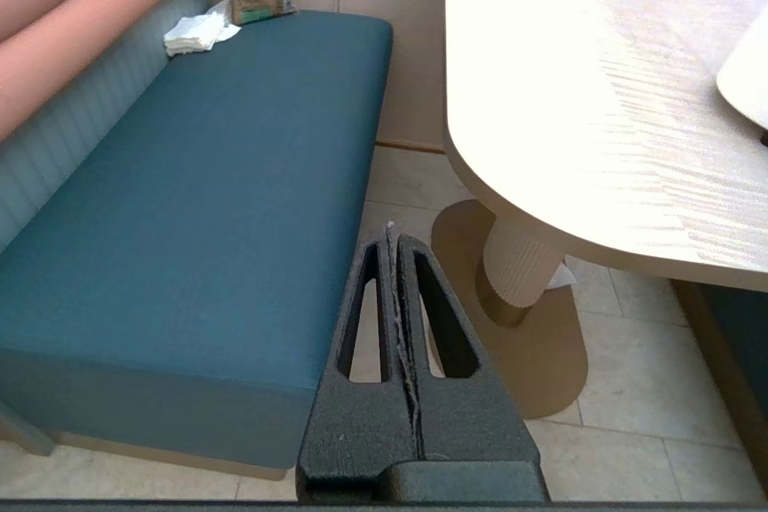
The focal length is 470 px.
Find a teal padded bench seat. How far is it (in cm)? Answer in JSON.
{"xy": [139, 326], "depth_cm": 61.6}
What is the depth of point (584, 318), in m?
1.28
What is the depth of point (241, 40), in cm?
120.1
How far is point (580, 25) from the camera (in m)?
0.64
